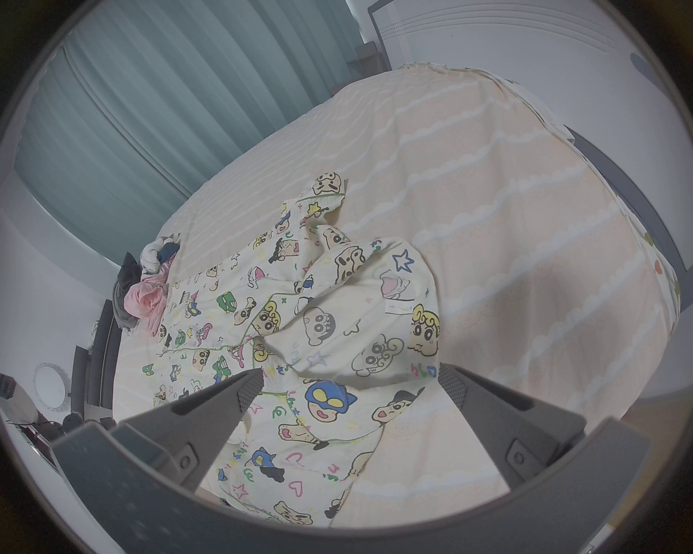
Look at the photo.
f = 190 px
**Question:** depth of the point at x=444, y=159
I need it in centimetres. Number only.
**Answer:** 20.4

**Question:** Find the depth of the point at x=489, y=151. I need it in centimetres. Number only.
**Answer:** 17.4

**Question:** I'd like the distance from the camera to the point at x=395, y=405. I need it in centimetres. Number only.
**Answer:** 13.6

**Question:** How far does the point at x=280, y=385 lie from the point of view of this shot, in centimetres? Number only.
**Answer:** 18.8

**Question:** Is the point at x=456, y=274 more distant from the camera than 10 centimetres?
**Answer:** yep

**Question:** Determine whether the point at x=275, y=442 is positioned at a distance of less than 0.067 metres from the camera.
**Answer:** nope

